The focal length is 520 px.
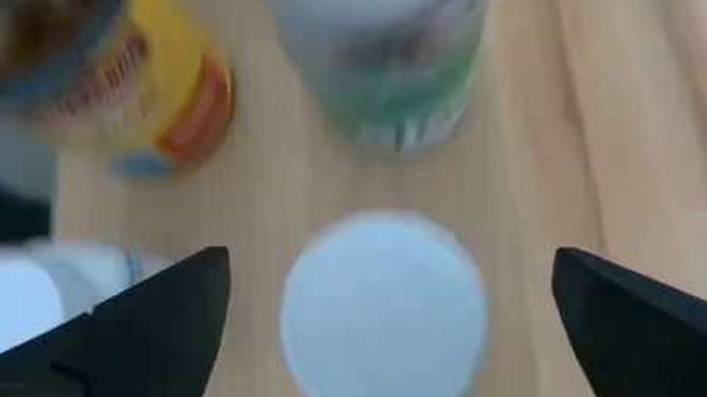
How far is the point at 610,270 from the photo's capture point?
92 millimetres

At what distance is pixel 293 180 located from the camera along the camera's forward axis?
0.21m

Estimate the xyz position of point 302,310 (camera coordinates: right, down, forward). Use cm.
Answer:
(-1.0, 2.2, 10.2)

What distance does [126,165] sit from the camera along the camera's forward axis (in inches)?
7.66

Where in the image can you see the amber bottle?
(34, 32)

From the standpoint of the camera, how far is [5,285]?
0.13 meters

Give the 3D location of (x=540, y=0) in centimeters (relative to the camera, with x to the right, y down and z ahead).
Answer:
(13.7, -14.5, 36.9)

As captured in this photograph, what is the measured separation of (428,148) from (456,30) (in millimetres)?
81

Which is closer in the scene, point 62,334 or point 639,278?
point 62,334

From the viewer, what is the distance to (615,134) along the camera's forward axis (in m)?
0.34

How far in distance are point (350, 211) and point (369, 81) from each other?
0.08 meters

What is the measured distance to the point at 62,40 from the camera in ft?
0.42

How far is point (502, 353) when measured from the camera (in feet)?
0.61

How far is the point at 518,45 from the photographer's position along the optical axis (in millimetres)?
365

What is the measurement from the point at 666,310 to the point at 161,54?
148 mm

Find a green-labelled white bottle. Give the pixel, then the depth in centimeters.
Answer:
(377, 18), 11.5 centimeters

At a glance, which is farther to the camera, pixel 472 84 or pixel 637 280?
pixel 472 84

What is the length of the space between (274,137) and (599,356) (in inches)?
6.18

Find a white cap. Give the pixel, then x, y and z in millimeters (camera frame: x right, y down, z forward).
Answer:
(385, 318), at (6, 23, 101)

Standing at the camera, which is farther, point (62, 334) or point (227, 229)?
point (227, 229)
